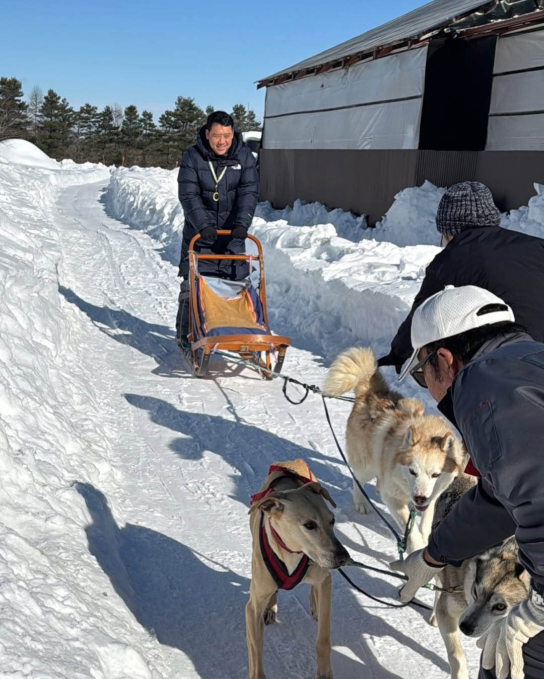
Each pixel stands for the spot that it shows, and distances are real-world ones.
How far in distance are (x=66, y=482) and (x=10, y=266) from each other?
139 inches

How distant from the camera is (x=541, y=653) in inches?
66.6

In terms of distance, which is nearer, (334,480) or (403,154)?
(334,480)

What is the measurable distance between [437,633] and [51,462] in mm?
2328

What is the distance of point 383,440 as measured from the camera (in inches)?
155

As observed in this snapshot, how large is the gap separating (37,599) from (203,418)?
3.17 m

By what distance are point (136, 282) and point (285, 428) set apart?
6.02 m

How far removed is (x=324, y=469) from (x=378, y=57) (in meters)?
11.0

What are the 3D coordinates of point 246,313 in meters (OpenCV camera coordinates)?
(-0.26, -0.27, 6.75)

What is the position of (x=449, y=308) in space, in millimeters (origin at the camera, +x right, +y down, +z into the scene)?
(506, -88, 1900)

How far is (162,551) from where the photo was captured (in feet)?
12.4

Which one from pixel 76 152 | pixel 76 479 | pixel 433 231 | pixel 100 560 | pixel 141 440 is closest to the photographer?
pixel 100 560

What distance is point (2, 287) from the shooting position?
587 centimetres

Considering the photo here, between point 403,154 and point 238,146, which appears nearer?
point 238,146

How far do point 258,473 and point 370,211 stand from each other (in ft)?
33.6

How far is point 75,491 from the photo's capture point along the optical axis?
12.3ft

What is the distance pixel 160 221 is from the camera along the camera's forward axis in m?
16.9

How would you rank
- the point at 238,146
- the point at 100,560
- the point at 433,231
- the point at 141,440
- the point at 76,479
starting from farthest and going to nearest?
1. the point at 433,231
2. the point at 238,146
3. the point at 141,440
4. the point at 76,479
5. the point at 100,560

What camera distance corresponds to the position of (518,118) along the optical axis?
439 inches

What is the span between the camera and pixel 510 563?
7.06ft

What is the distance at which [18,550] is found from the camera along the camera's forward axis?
2766 mm

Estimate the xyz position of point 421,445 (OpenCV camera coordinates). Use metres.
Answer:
(0.81, 0.57, 3.59)
